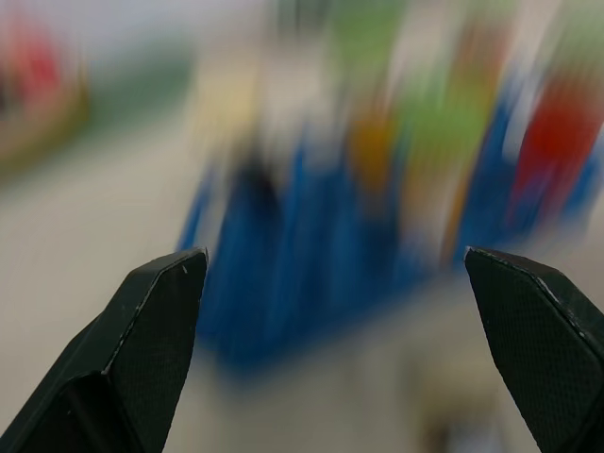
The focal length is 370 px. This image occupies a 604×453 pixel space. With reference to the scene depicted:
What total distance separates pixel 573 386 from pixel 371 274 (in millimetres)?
115

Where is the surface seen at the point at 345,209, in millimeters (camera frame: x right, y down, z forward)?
(23, -10, 196)

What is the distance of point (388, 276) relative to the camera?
0.183 meters

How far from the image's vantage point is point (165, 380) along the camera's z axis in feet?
0.239

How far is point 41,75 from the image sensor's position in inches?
15.83

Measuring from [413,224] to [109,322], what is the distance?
15.0 cm

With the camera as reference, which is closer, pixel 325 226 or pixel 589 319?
pixel 589 319

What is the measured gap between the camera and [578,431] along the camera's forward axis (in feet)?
0.200

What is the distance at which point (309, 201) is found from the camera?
8.06 inches

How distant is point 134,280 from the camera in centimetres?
7.3

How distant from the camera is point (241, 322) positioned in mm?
178

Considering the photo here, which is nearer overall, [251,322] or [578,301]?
[578,301]

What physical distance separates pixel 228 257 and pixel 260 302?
33mm

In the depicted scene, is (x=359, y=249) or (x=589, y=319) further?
(x=359, y=249)

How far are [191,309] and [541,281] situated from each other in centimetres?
7.4

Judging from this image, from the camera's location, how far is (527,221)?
7.52 inches

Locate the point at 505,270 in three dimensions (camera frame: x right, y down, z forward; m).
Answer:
(0.045, 0.009, 0.082)

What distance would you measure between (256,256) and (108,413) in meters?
0.137

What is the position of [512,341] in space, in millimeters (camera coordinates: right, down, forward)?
(45, 24, 79)

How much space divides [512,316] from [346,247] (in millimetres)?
109

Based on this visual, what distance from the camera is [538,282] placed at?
0.233 feet
